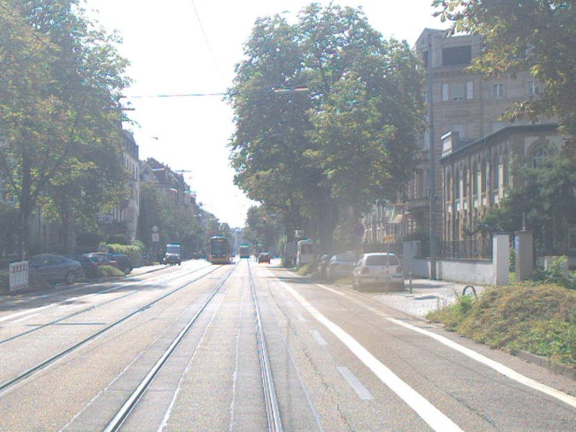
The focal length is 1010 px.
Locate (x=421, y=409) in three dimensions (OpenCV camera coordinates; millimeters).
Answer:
(1345, 1859, 10218)

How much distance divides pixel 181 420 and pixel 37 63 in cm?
3110

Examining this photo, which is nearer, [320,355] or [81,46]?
[320,355]

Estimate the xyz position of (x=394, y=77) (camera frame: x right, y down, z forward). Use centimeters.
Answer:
(659, -820, 6360)

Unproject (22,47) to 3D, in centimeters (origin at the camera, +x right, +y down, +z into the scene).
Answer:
(-964, -585, 3668)

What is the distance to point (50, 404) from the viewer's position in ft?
33.8

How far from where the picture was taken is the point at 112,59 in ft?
171

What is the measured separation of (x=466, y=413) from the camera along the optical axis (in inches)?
393

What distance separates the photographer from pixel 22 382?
474 inches

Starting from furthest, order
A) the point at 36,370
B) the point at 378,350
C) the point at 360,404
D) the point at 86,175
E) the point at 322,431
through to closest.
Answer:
1. the point at 86,175
2. the point at 378,350
3. the point at 36,370
4. the point at 360,404
5. the point at 322,431

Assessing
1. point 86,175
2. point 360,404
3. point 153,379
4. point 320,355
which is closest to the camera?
point 360,404

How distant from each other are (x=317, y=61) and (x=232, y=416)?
189 ft

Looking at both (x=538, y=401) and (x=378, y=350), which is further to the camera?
(x=378, y=350)

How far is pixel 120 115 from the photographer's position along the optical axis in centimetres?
5499

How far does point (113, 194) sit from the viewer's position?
68518 mm

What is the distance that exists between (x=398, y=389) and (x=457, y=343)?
19.6 feet

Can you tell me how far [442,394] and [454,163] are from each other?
2528 inches

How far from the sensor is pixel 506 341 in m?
17.2

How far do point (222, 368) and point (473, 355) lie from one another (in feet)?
14.0

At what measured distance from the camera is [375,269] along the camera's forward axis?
3807cm

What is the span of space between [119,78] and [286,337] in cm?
3686

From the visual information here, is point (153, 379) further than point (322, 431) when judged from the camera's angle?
Yes

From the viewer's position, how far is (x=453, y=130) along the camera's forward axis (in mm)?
74762
